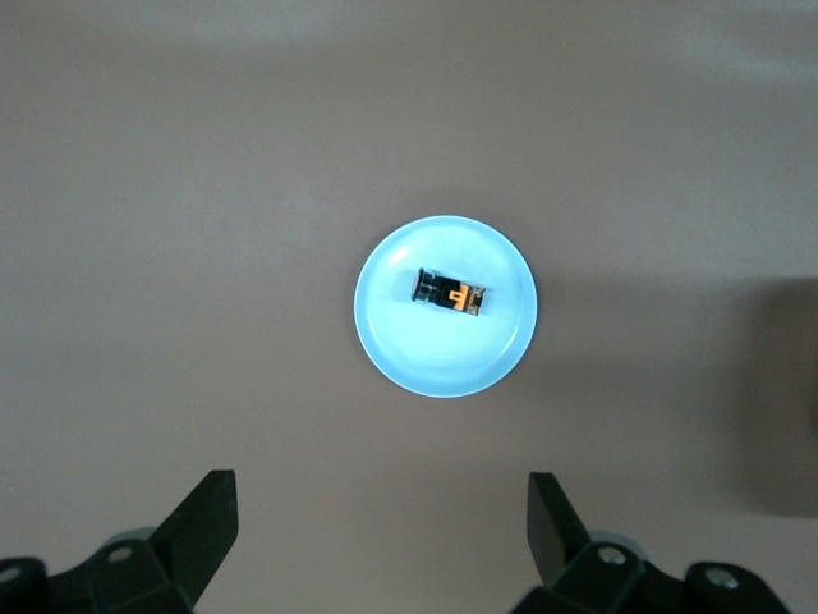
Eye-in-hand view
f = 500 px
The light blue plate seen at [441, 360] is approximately 7 in in width.
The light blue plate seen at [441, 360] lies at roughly 21 in from the camera.
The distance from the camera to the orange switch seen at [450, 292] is 19 in.
